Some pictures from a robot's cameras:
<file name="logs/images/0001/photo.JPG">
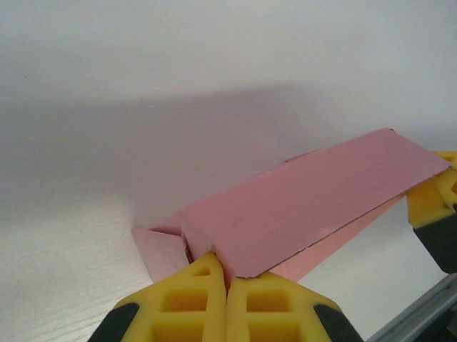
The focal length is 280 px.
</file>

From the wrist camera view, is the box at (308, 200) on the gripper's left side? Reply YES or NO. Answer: NO
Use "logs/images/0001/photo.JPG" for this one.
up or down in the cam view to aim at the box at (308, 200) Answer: up
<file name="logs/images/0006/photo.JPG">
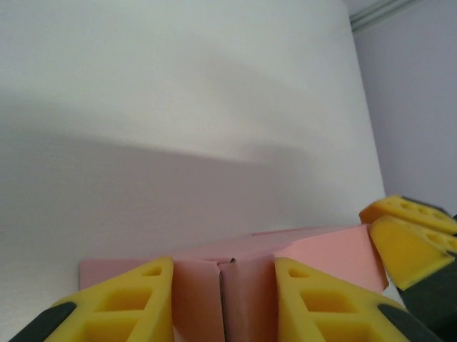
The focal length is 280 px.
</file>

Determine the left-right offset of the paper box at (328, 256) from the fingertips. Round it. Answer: right: 4cm
